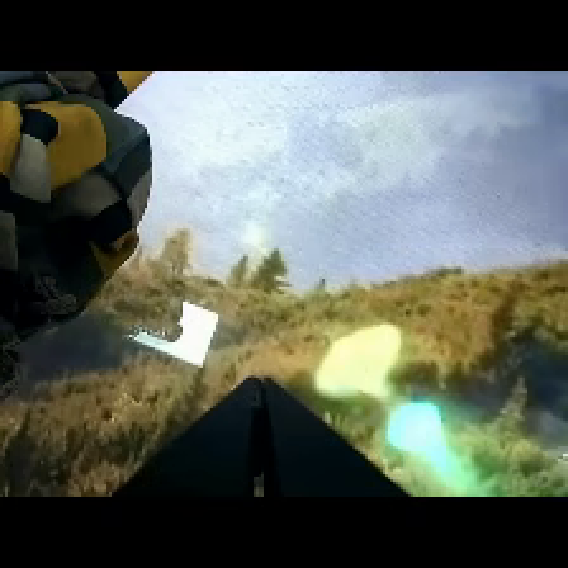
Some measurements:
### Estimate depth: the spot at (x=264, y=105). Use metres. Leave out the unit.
0.339

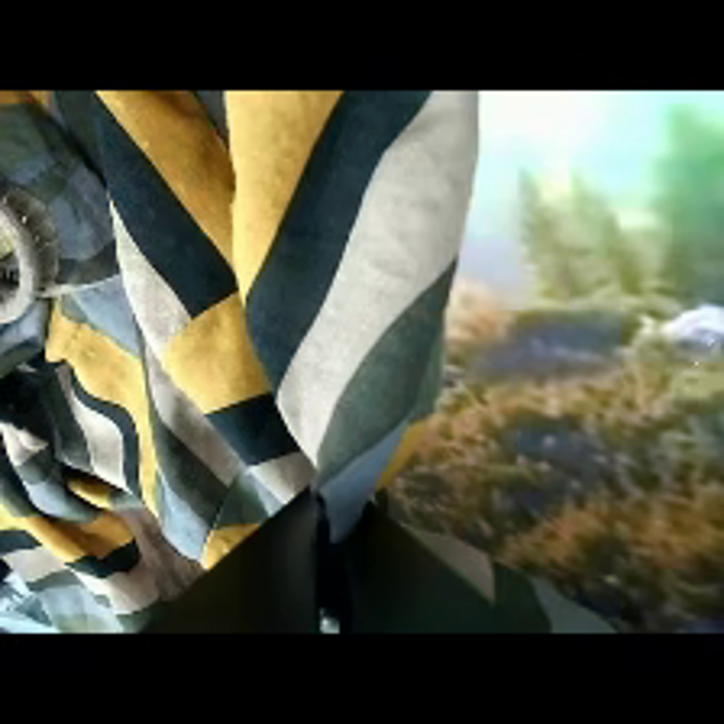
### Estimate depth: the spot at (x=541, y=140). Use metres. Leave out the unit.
0.164

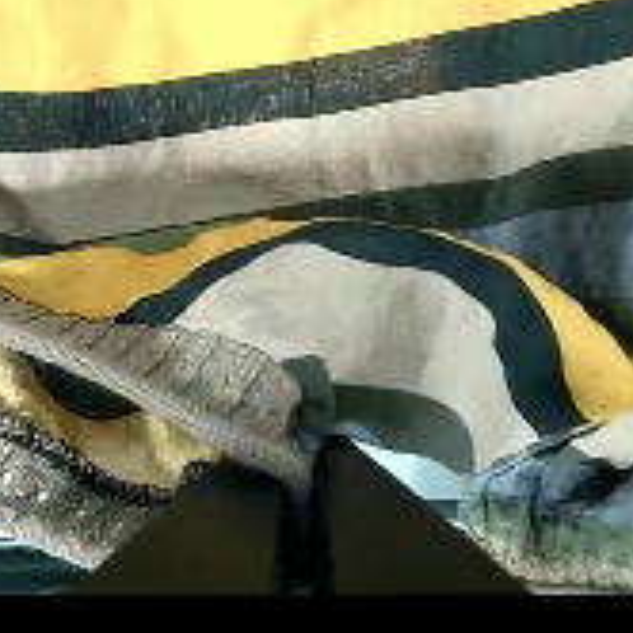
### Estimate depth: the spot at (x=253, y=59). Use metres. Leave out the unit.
0.216

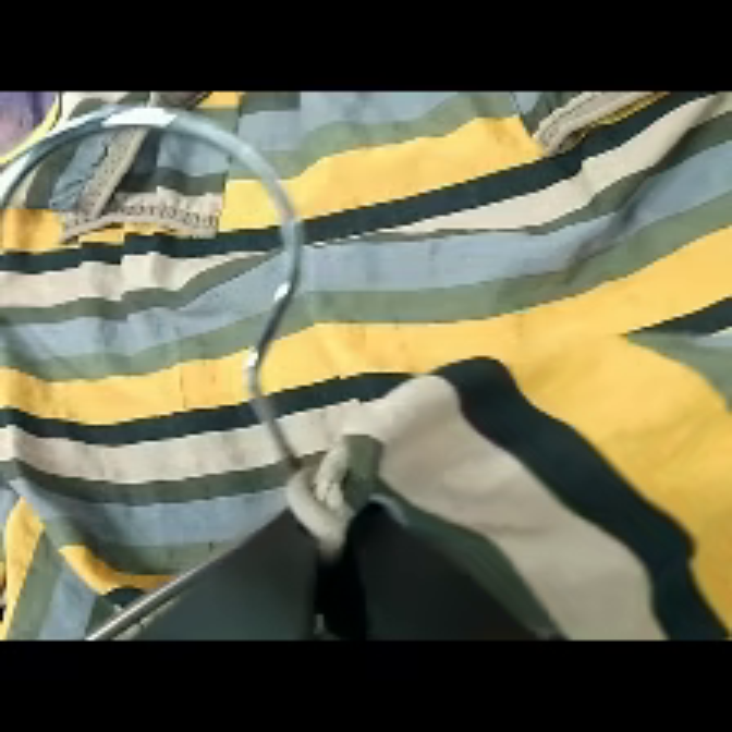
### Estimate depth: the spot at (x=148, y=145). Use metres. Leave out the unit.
0.458

